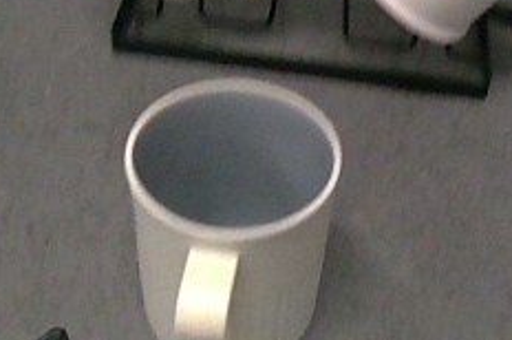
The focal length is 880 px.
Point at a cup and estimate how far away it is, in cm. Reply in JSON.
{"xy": [232, 160], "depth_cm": 38.9}
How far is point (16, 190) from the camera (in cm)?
43.2
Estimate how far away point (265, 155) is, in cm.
38.5
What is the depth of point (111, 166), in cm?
45.1
